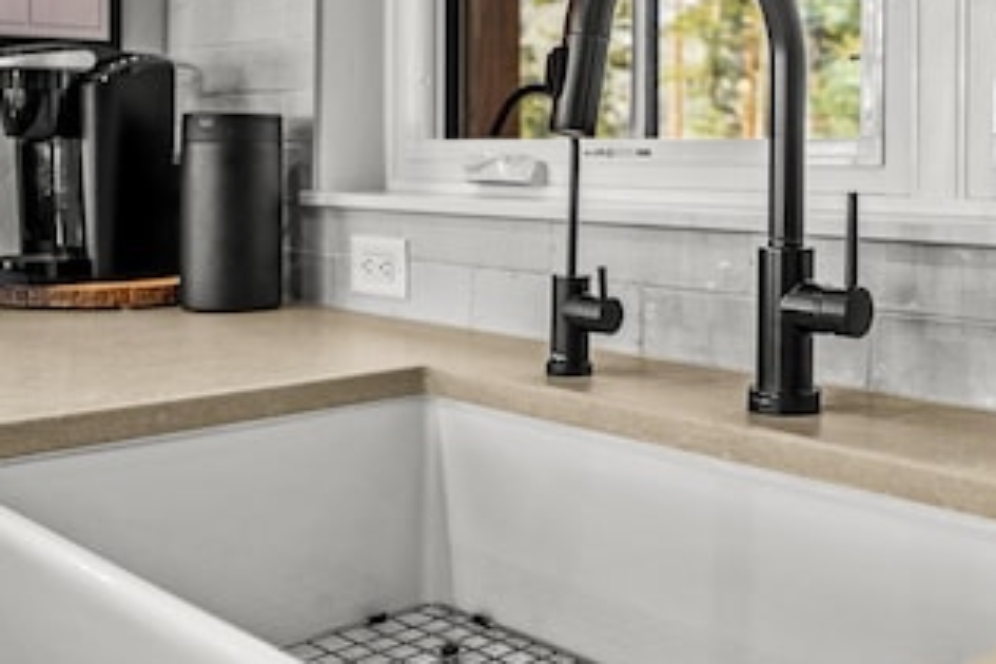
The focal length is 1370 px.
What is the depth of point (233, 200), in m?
1.755
